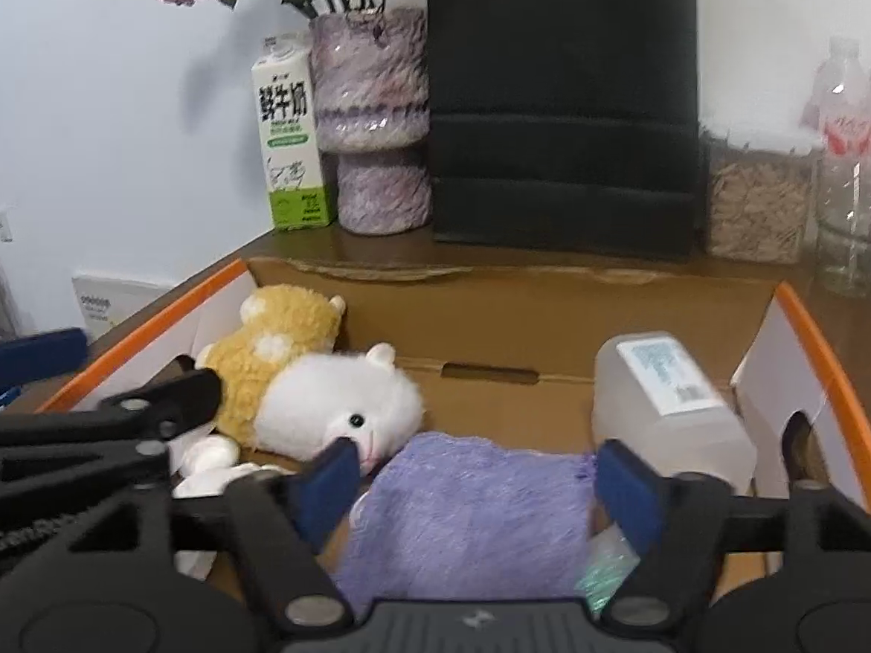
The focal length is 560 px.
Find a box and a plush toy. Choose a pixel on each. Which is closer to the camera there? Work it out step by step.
Box: at (283, 84), depth: about 56.3 cm
Plush toy: at (328, 396), depth: about 25.0 cm
Comparison: 25.0 < 56.3
Closer: plush toy
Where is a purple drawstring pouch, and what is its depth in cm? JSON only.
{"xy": [460, 517], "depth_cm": 20.9}
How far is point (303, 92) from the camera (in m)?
0.566
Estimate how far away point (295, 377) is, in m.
0.256
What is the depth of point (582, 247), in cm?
51.6
